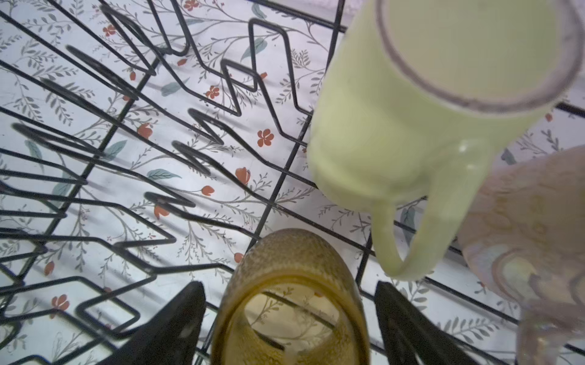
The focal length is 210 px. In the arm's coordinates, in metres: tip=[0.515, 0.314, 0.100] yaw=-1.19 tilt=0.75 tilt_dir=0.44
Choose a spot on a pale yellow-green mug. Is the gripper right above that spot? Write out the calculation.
Pale yellow-green mug: at (395, 126)
Spot straight below the gripper: (293, 270)
Error right in the picture ~ 0.037 m
Error up in the picture ~ 0.055 m
Picture right, in the arm's axes = (cos(yaw), sin(yaw)) = (cos(-1.19), sin(-1.19)) = (0.372, -0.928)
Picture up, in the arm's axes = (-sin(yaw), cos(yaw)) = (0.928, 0.372)
Move = error right * picture right + error up * picture up = 0.037 * (0.372, -0.928) + 0.055 * (0.928, 0.372) = (0.065, -0.014) m
Target = tip + move = (0.515, 0.314) + (0.065, -0.014) = (0.580, 0.300) m
Distance to move = sqrt(0.065**2 + (-0.014)**2) = 0.066 m
Lined up (within 0.02 m)? 0.066 >= 0.02, so no
